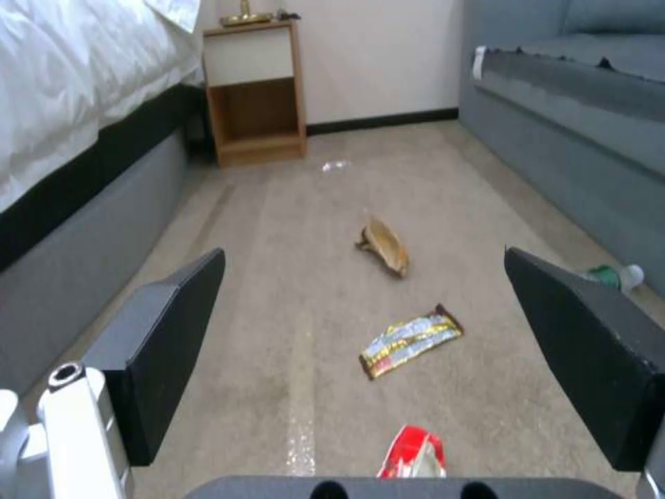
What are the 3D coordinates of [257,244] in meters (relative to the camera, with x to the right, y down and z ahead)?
(-0.227, -0.017, 1.008)

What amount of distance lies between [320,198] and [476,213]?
1.712 feet

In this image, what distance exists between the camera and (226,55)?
140.8 cm

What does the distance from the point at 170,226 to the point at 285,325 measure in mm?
649

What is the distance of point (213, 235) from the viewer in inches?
42.56

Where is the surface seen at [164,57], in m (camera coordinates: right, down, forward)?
(-0.555, -0.480, 1.106)

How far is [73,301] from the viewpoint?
74.2 cm

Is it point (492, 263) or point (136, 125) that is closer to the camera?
point (492, 263)

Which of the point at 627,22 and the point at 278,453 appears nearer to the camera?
the point at 278,453

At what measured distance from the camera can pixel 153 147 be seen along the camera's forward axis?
1.144m

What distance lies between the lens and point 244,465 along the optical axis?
1.663 feet

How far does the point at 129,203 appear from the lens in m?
0.938

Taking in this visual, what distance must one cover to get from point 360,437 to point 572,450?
0.301m

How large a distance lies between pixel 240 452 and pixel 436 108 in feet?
5.576

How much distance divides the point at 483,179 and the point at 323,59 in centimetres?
95.7

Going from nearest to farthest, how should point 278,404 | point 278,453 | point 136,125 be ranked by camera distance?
point 278,453
point 278,404
point 136,125

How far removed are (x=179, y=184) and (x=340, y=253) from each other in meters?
0.803

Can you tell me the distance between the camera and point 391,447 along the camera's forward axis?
492mm

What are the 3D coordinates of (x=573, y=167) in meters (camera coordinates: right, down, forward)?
(0.636, -0.170, 0.897)

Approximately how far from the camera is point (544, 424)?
509 millimetres

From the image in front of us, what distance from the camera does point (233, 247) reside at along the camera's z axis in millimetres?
1013

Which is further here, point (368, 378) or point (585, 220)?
point (585, 220)

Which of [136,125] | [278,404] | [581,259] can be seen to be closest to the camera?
[278,404]
